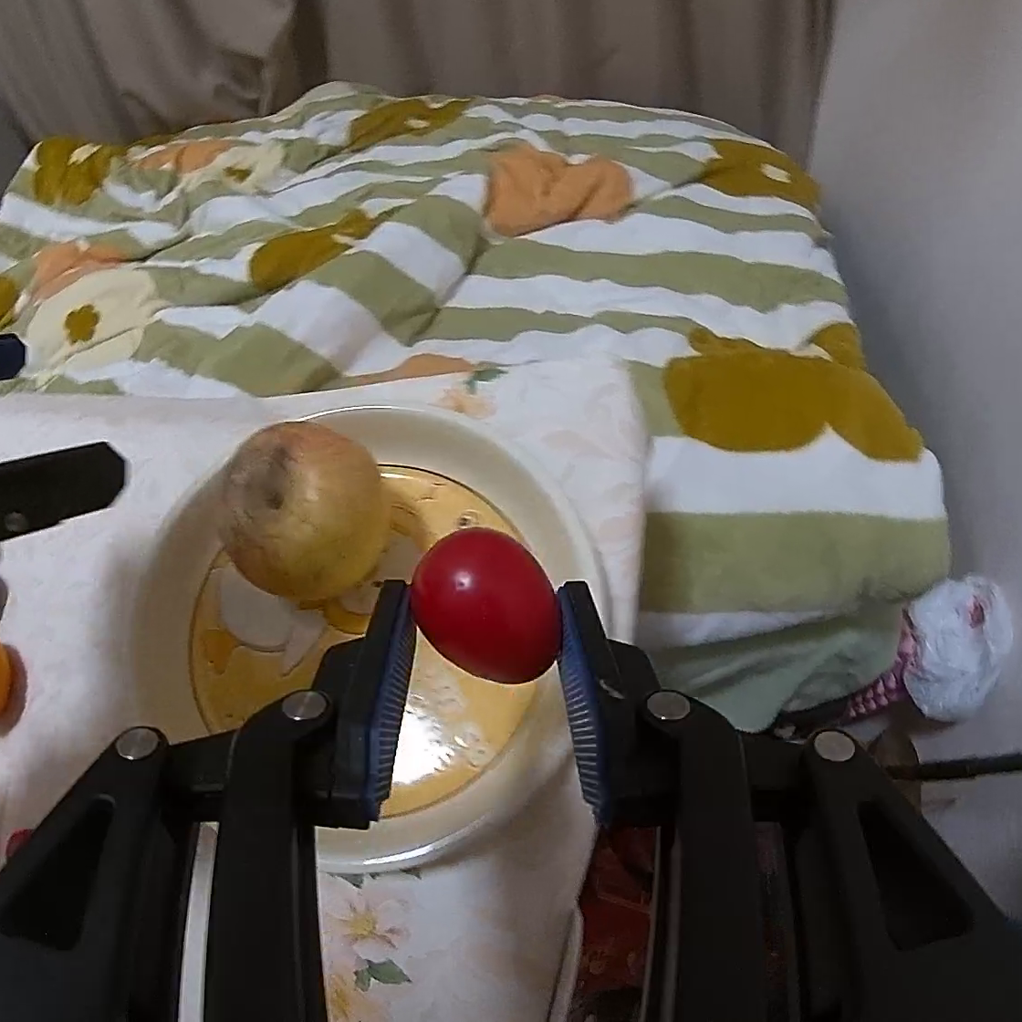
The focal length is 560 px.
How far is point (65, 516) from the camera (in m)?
0.111
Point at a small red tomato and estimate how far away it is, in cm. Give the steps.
Position in the image: (481, 599)
Edges: (430, 548), (548, 666)
Size in pixels = sqrt((548 - 430)**2 + (666 - 548)**2) = 167 px
Actual size ~ 3.4 cm
Distance = focal length * actual size / size in pixels = 560 * 3.4 / 167 = 11.4 cm
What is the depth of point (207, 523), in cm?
24.5
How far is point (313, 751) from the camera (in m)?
0.069
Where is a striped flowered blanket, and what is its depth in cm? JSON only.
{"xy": [213, 282], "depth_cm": 67.9}
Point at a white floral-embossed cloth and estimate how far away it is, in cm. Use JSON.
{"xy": [461, 937], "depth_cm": 15.1}
